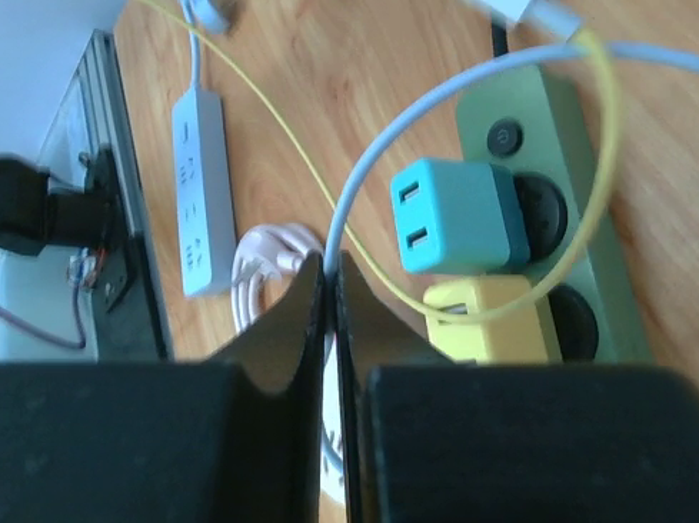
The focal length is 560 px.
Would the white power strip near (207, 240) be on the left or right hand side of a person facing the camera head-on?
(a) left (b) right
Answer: b
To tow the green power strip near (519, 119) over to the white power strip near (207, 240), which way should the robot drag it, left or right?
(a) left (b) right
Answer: a
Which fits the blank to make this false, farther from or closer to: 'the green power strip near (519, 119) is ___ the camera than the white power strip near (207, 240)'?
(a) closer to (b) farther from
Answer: b
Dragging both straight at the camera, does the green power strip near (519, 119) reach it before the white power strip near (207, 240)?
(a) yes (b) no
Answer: a
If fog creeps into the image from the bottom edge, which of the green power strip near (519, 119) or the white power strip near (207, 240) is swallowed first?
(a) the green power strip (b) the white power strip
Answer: b
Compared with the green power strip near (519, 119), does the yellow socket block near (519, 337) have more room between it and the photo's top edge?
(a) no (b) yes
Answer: b
